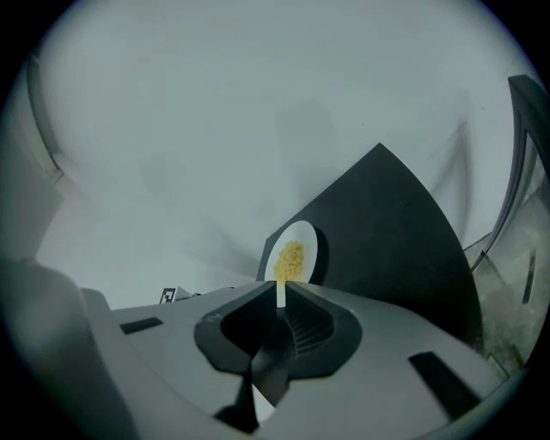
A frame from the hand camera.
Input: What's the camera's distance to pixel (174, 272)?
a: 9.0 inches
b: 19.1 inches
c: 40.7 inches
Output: b
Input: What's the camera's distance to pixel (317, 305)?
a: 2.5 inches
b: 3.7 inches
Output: a
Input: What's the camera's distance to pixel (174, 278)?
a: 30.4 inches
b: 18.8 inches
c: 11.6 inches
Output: b
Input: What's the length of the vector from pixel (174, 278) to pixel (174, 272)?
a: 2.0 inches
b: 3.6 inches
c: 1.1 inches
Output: c
